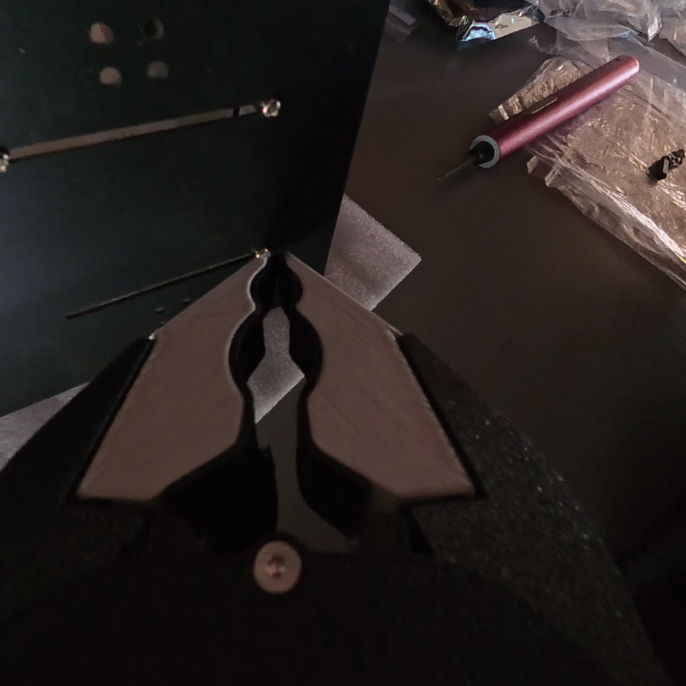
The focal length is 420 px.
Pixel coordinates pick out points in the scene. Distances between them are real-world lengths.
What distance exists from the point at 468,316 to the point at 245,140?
142mm

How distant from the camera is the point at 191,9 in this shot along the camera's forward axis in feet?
0.253

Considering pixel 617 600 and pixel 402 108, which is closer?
pixel 617 600

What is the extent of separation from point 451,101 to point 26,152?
0.872 ft

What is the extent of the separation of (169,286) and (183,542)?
95 mm

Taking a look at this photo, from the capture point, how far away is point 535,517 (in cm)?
6.9

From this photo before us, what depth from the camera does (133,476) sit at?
6.5 centimetres

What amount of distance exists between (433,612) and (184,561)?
30 millimetres

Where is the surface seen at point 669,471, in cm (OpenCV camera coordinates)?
(13.7, 5.2, 21.1)

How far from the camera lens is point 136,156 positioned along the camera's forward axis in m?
0.092

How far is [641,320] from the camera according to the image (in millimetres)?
241

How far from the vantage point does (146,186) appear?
3.95 inches

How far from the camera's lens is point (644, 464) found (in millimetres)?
209

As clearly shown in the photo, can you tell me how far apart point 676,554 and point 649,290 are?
127mm

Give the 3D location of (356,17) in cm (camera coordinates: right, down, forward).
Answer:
(0.3, -8.4, 10.0)

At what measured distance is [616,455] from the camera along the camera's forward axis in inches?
8.16

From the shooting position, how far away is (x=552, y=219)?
0.253m

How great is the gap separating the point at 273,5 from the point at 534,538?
0.370 feet

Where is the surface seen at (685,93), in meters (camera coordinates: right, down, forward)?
(0.248, -0.188, 0.330)
